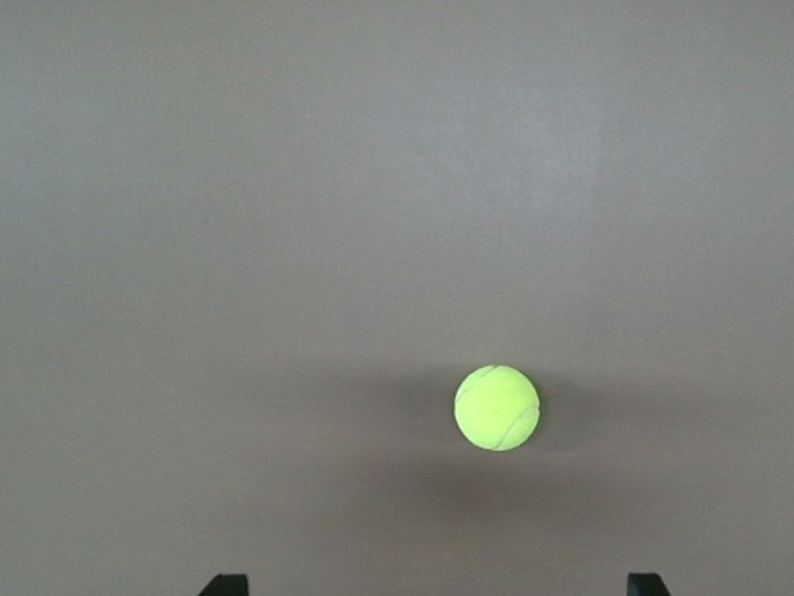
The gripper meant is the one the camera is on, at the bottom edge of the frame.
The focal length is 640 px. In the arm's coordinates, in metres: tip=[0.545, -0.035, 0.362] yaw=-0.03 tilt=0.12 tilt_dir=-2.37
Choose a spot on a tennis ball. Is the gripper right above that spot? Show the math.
Tennis ball: at (496, 402)
Spot straight below the gripper: (504, 342)
Error right in the picture ≈ -0.005 m
Error up in the picture ≈ -0.036 m
Picture right, in the arm's axes = (cos(yaw), sin(yaw)) = (cos(-0.03), sin(-0.03)) = (1.000, -0.030)
Picture up, in the arm's axes = (-sin(yaw), cos(yaw)) = (0.030, 1.000)
Move = error right × picture right + error up × picture up = -0.005 × (1.000, -0.030) + (-0.036) × (0.030, 1.000) = (-0.006, -0.036) m
Target = tip + move = (0.545, -0.035) + (-0.006, -0.036) = (0.539, -0.071) m
Length of the move = √((-0.006)² + (-0.036)²) = 0.036 m
Lined up (within 0.02 m)? 0.036 ≥ 0.02, so no
